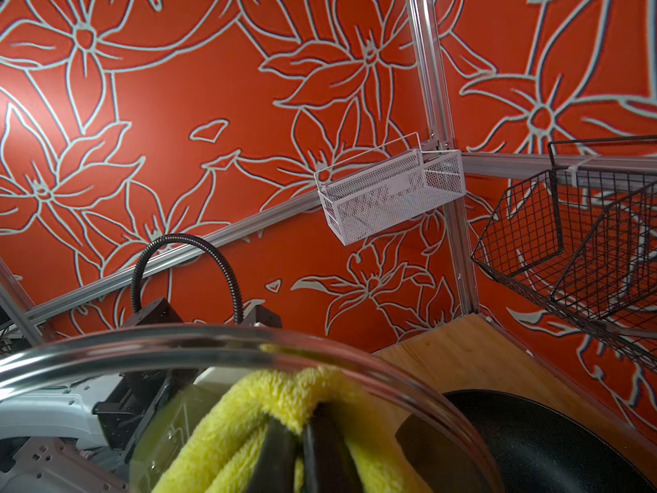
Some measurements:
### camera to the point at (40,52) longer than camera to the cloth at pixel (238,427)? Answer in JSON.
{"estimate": true}

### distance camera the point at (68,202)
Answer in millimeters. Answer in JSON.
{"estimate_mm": 532}

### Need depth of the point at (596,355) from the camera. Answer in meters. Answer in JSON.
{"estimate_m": 0.518}

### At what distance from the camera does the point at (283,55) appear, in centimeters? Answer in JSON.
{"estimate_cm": 55.3}

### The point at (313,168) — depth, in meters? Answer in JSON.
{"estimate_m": 0.632}

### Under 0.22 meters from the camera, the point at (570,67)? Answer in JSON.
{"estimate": false}

